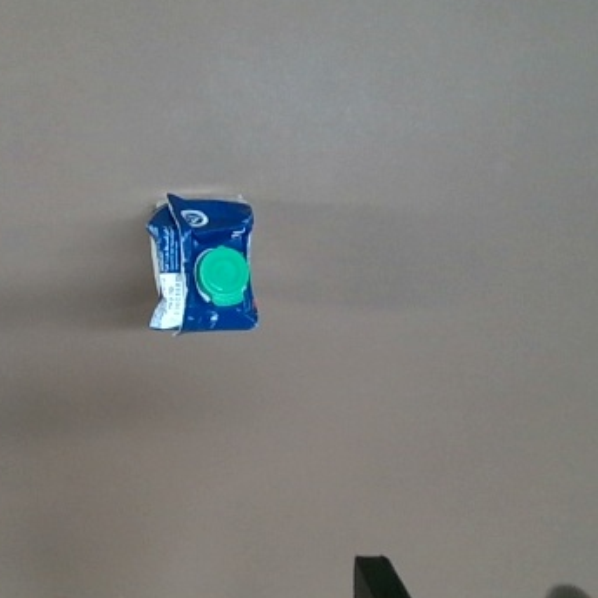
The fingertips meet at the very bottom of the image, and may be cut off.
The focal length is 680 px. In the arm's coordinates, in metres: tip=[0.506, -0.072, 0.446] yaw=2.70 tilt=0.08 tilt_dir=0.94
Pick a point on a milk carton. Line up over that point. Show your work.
Milk carton: at (204, 265)
Spot straight below the gripper: (190, 293)
Gap right in the picture ≈ 0.013 m
Gap up in the picture ≈ 0.047 m
Picture right, in the arm's axes = (cos(yaw), sin(yaw)) = (cos(2.70), sin(2.70)) = (-0.904, 0.427)
Picture up, in the arm's axes = (-sin(yaw), cos(yaw)) = (-0.427, -0.904)
Move = gap right * picture right + gap up * picture up = 0.013 * (-0.904, 0.427) + 0.047 * (-0.427, -0.904) = (-0.032, -0.037) m
Target = tip + move = (0.506, -0.072) + (-0.032, -0.037) = (0.474, -0.109) m
Length of the move = sqrt((-0.032)^2 + (-0.037)^2) = 0.049 m
Lined up before moving (within 0.02 m)? 0.049 >= 0.02, so no
